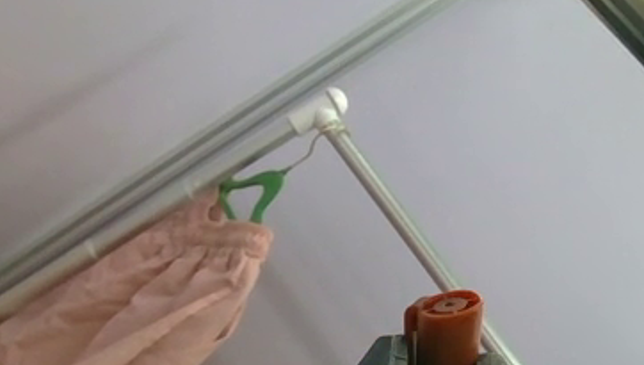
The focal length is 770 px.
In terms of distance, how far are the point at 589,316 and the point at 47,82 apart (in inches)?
25.56

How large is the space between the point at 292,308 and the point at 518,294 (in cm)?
27.4

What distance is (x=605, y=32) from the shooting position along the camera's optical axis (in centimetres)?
99.3

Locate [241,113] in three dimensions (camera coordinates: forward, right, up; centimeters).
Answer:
(106.5, -10.2, 8.9)

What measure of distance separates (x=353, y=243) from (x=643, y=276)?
35.1 cm

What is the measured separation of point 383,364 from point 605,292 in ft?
2.655

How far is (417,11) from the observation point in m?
1.062

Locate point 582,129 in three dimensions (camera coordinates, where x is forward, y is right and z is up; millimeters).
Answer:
(950, 331, 68)

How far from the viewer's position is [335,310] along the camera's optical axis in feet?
3.030

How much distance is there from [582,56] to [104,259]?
636mm

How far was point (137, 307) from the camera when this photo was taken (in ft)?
2.172

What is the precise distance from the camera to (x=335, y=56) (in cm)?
106.9

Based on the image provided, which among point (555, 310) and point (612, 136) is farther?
point (612, 136)

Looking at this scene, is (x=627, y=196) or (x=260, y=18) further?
(x=260, y=18)

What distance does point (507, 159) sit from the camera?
96.5cm

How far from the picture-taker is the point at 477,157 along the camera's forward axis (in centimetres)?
97.8

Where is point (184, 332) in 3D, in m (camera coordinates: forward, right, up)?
(0.604, -0.103, -0.116)

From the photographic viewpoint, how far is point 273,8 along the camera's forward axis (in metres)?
0.961

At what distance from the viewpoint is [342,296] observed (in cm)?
92.6

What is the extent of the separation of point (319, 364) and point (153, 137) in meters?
0.360
